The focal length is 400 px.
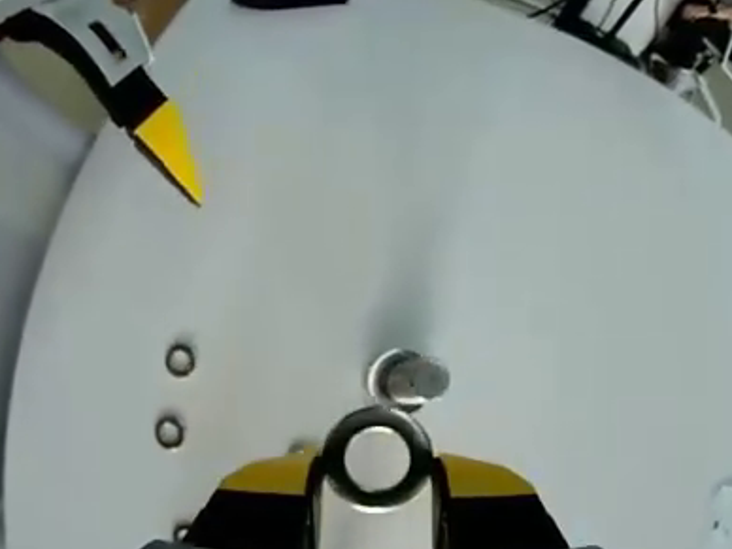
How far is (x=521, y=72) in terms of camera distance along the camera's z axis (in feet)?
0.997

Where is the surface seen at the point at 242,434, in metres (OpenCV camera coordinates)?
(-0.067, 0.087, 0.197)

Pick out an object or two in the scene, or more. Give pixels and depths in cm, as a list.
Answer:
- washer [376,455]: 20.3 cm

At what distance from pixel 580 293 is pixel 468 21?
266mm

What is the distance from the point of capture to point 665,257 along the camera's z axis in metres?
0.271

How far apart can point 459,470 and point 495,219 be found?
0.193 meters

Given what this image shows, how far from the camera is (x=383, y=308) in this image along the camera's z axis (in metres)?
0.228

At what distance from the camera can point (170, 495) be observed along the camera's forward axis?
18.1 cm

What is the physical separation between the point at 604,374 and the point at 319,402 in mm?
190

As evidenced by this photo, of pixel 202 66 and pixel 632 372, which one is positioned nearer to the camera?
pixel 632 372

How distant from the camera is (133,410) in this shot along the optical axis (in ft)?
0.630

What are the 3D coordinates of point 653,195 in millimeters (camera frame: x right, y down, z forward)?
(259, -73, 289)

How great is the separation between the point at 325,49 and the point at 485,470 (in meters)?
0.305

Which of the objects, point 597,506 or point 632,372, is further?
point 632,372

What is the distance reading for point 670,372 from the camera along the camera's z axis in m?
0.242

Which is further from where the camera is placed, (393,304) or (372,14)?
(372,14)

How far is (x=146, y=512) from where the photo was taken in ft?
0.573

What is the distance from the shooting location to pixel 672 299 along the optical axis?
0.261 meters
